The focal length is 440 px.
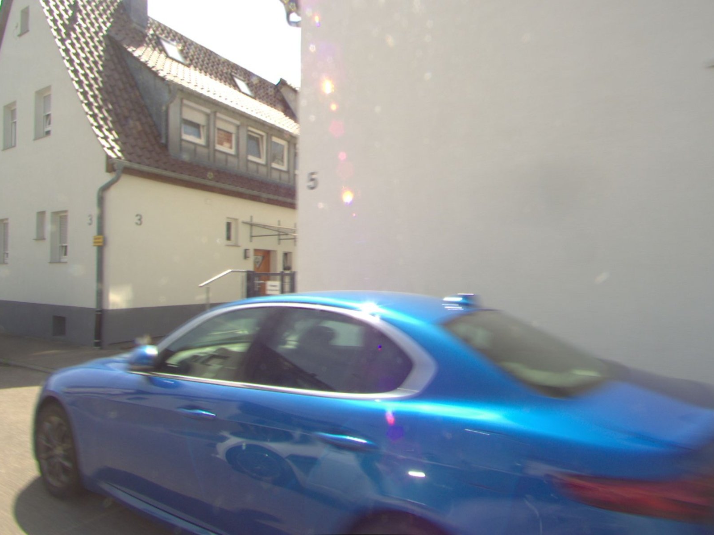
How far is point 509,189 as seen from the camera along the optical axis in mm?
5019

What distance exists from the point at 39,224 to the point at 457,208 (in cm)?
1073

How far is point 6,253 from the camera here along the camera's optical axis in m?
12.4

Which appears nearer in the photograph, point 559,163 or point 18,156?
point 559,163

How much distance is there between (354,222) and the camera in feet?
20.2

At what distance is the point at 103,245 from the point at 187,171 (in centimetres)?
250

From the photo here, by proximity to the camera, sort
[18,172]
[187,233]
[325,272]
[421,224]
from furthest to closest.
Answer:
[18,172]
[187,233]
[325,272]
[421,224]

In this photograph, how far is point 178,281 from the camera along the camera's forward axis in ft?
34.6

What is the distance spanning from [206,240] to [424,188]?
7342 mm

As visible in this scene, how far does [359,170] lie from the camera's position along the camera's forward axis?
6.12m

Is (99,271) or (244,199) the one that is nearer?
(99,271)

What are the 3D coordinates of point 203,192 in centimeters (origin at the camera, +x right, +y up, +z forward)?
(-386, 181, 1113)

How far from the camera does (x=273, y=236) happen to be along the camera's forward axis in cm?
1312

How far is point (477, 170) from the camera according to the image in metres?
5.22

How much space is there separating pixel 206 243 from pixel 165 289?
62.6 inches

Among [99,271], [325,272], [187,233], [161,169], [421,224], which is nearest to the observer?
[421,224]

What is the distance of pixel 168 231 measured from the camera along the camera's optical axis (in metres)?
10.3

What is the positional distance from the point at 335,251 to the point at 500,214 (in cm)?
235

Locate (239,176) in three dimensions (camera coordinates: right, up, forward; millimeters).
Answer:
(-3263, 2422, 12291)

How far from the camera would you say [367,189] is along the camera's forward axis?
19.8 ft

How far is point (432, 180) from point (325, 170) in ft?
5.59

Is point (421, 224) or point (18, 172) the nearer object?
point (421, 224)

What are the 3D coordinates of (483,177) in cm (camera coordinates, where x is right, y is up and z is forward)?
(149, 102, 518)
